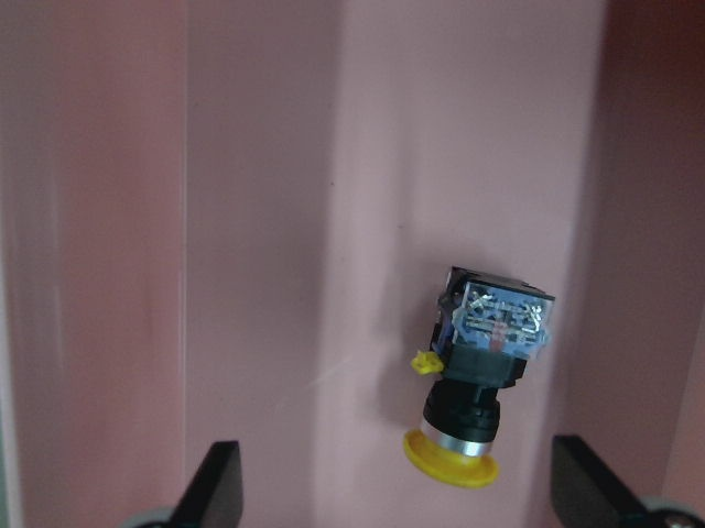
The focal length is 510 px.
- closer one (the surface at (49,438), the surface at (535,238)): the surface at (49,438)
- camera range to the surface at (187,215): 199mm
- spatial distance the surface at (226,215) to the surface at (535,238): 122mm
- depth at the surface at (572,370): 213mm
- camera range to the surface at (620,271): 205mm
